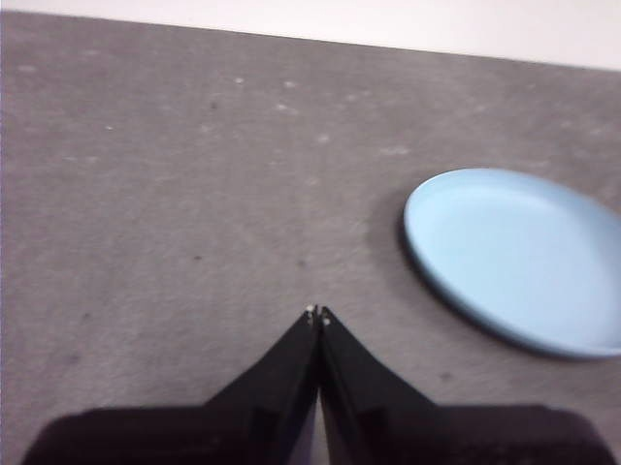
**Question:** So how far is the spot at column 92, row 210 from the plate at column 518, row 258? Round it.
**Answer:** 33 centimeters

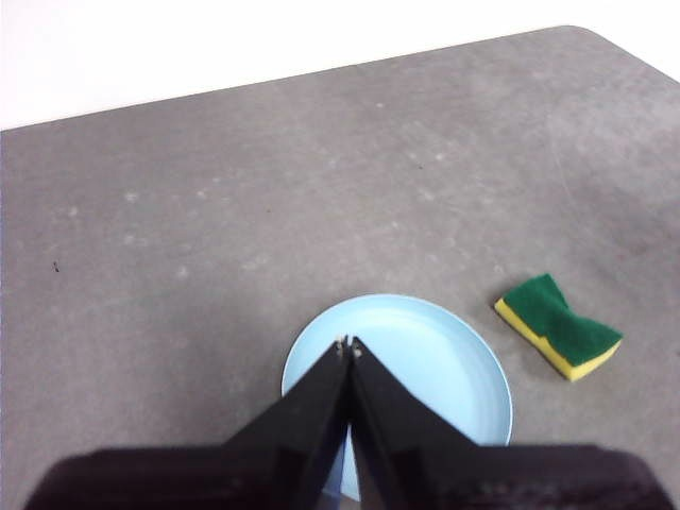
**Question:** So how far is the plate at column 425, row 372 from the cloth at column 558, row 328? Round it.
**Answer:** 14 centimeters

